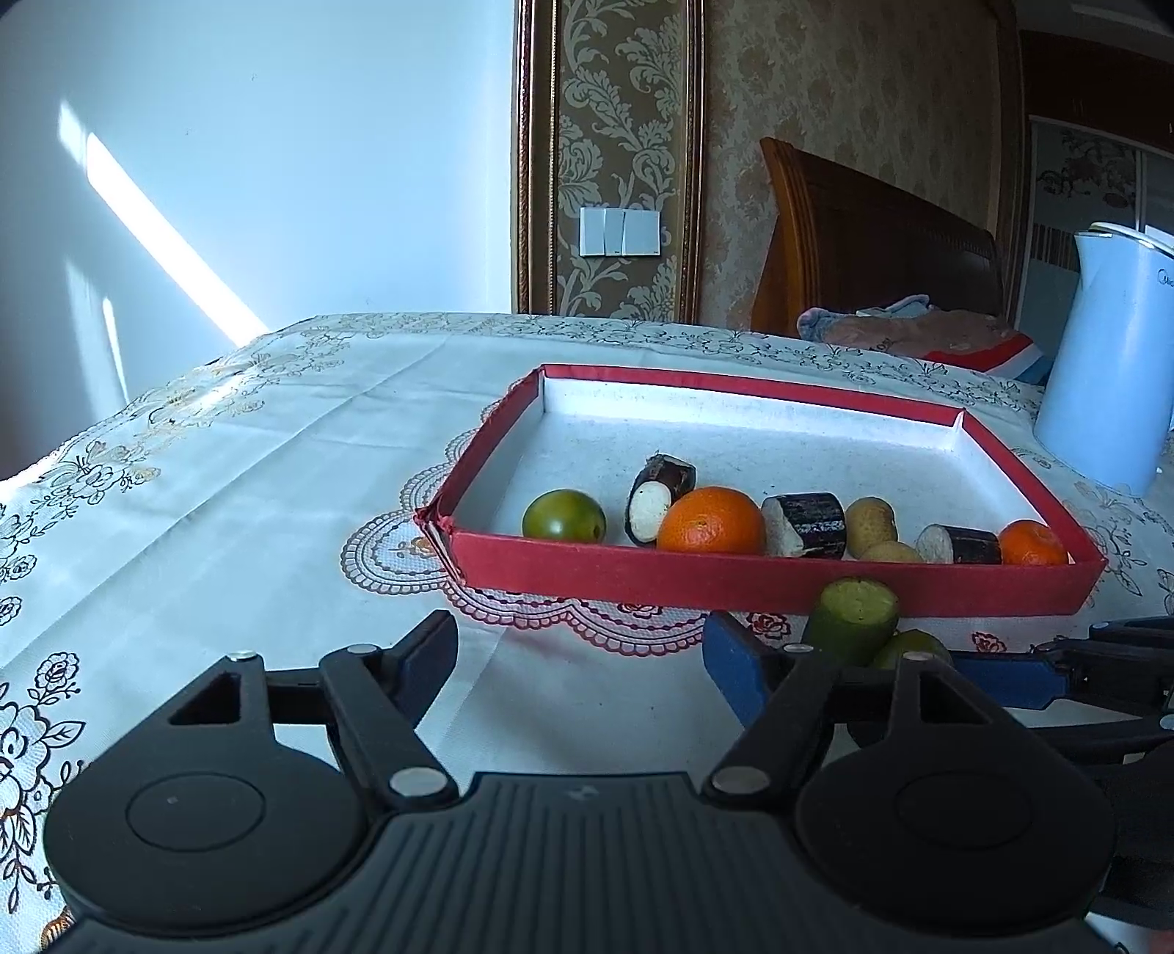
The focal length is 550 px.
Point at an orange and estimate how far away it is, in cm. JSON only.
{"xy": [711, 518], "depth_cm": 20.1}
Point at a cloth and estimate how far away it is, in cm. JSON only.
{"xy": [238, 508], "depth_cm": 26.5}
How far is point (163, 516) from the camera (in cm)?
25.4
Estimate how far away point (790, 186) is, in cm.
105.4
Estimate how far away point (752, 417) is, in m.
0.361
